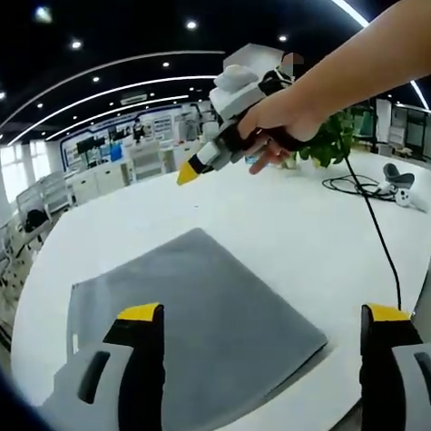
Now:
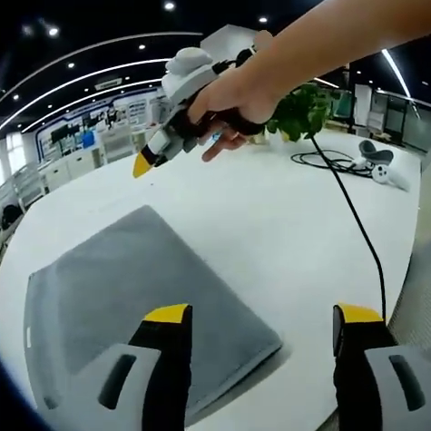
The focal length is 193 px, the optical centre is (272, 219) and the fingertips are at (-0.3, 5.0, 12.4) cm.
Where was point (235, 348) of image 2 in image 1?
[292, 345]
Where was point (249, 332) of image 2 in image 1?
[301, 333]
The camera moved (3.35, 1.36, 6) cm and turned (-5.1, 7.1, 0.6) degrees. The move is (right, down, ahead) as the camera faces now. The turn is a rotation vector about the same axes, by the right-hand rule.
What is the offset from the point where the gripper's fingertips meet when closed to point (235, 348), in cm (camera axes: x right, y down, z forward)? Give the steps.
Same point in image 1: (292, 345)
Lens distortion: too large to triangulate
Depth ≈ 14.2 cm
Right of the camera ≈ -3.3 cm
Down from the camera ≈ 11.7 cm
Offset = (right, down, depth) − fingertips = (-3.3, 11.7, 14.2) − (-0.3, 5.0, 12.4) = (-3.0, 6.7, 1.8) cm
Would closing now pinch that exact spot? no
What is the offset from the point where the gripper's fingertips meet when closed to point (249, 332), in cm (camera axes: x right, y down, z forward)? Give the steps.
Same point in image 1: (301, 333)
Lens distortion: too large to triangulate
Depth ≈ 15.7 cm
Right of the camera ≈ -2.1 cm
Down from the camera ≈ 10.6 cm
Offset = (right, down, depth) − fingertips = (-2.1, 10.6, 15.7) − (-0.3, 5.0, 12.4) = (-1.8, 5.6, 3.3) cm
Would closing now pinch that exact spot? no
